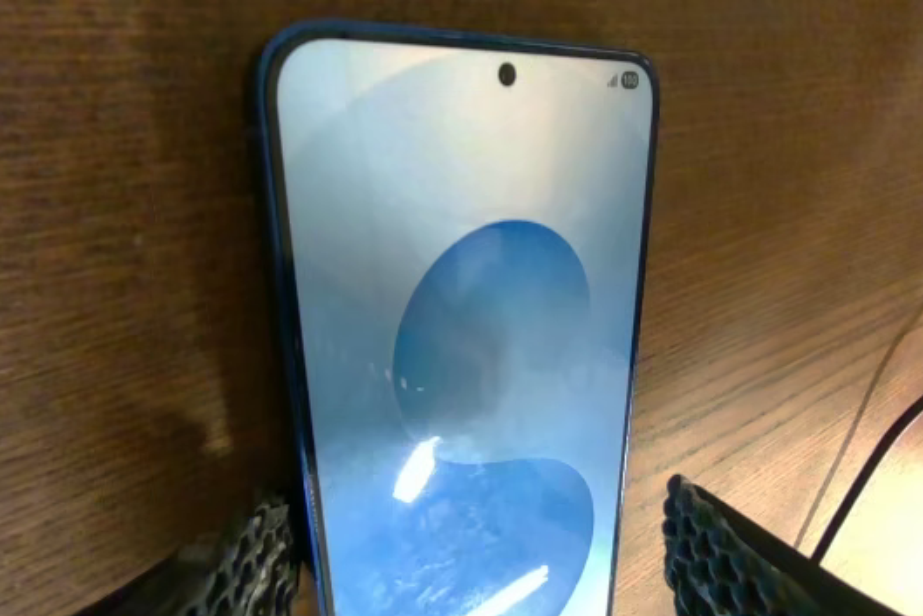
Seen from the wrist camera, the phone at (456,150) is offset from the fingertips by 4 mm to the left.
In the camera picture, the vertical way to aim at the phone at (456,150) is up.
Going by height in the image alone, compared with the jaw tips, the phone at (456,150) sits higher.
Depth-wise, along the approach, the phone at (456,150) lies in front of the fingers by 18 mm.
